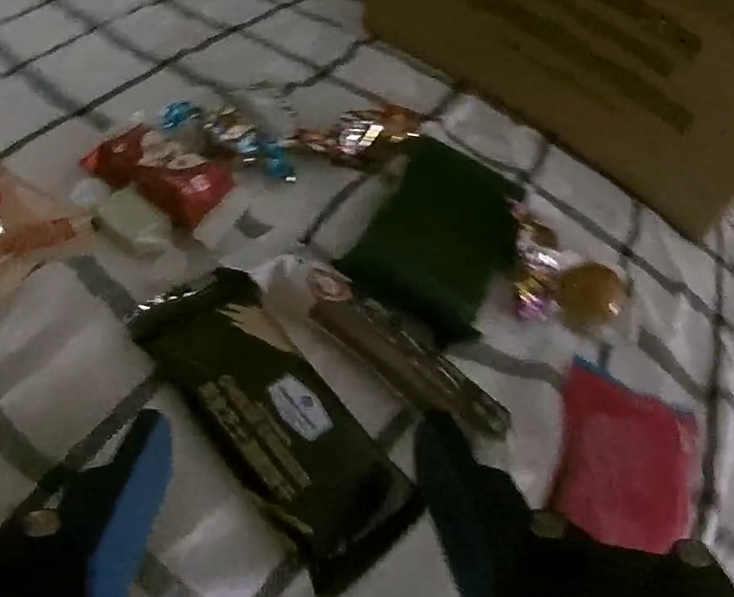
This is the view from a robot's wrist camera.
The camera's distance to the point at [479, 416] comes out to 15 cm.
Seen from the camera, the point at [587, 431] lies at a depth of 15 cm.
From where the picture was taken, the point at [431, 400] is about 15 cm away.
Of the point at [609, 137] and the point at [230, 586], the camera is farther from the point at [609, 137].
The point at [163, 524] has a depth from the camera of 11 cm.
